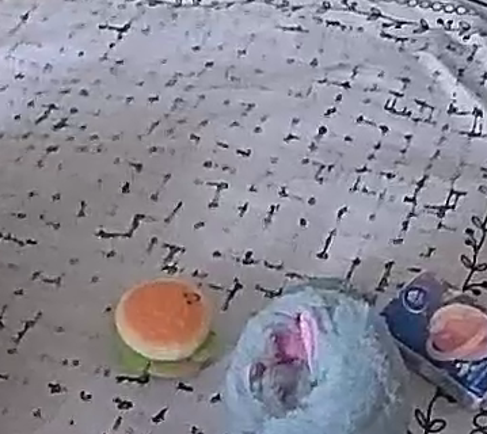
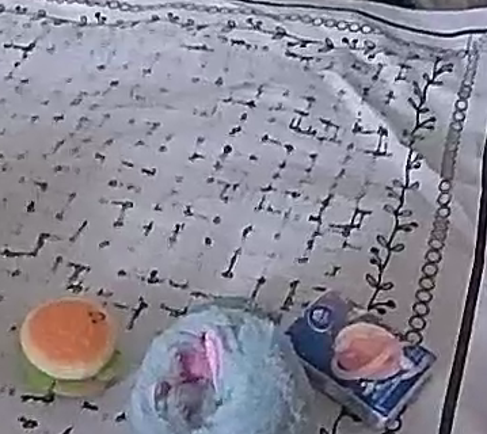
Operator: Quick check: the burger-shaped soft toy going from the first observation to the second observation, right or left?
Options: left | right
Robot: left
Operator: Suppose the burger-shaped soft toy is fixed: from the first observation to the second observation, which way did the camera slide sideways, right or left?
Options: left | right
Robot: right
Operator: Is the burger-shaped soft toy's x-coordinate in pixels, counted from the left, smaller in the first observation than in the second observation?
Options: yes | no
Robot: no
